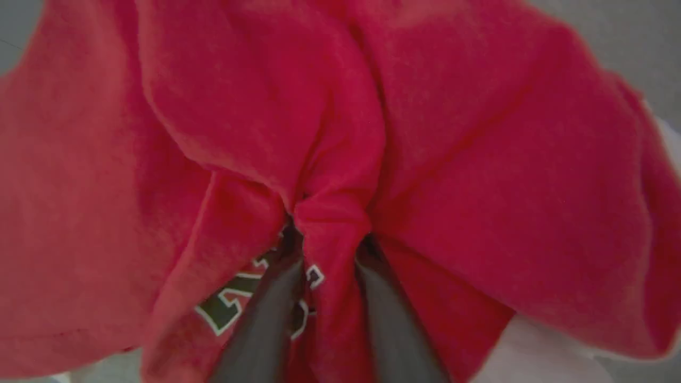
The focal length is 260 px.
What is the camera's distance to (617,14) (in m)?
0.118

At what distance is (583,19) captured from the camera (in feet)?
0.386
